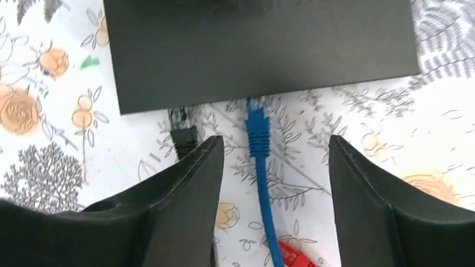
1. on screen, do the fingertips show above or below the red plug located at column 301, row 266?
above
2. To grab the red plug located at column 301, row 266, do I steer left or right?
right
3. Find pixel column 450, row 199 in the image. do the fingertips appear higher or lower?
higher
